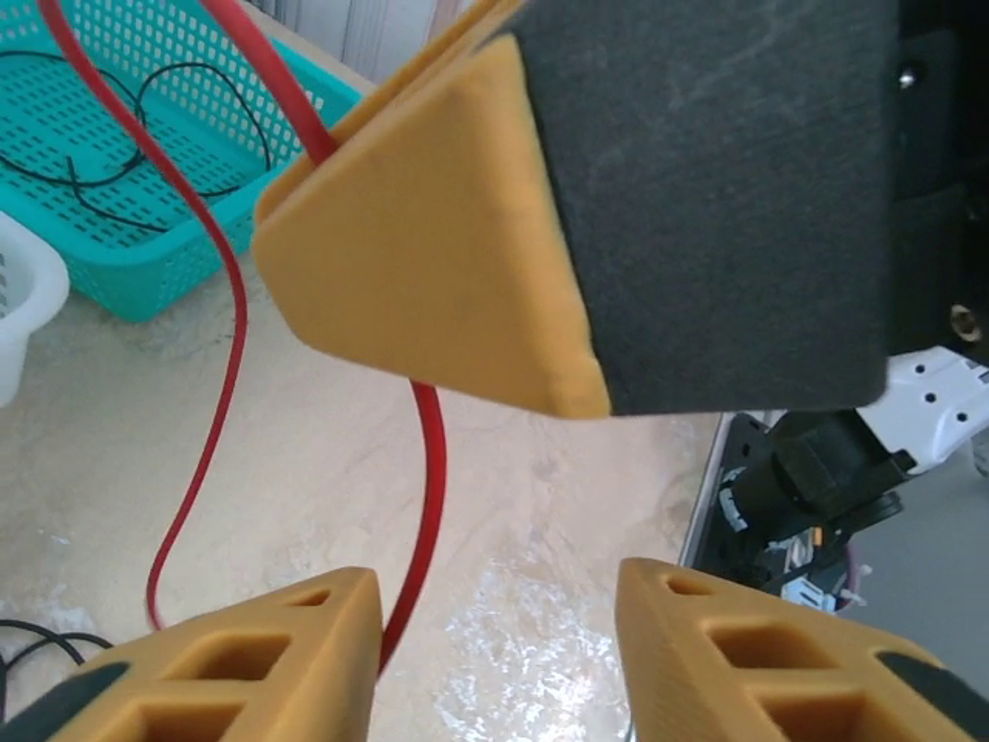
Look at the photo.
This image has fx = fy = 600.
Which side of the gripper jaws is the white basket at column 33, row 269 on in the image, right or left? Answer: left
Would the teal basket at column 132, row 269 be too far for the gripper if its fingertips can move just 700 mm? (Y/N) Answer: N
